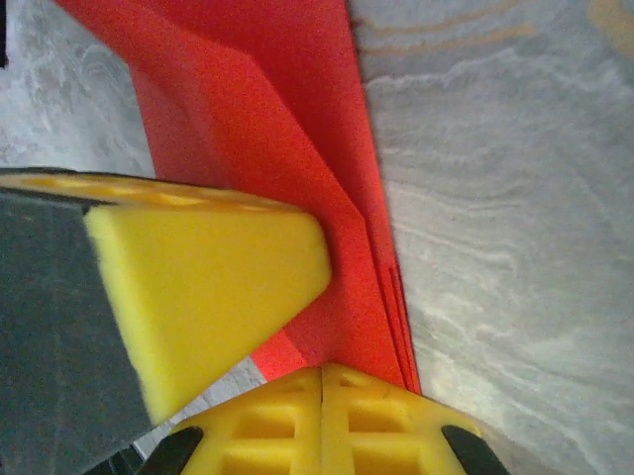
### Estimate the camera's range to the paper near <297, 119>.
7.6 centimeters.

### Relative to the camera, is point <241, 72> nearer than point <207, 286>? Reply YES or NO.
NO.

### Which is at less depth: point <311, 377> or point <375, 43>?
Point <375, 43>.

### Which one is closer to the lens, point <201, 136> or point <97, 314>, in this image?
Point <97, 314>.

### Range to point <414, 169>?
6.3 centimeters.

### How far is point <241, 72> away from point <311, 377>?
6.8 centimeters.

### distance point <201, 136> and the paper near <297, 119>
4.4 centimeters.

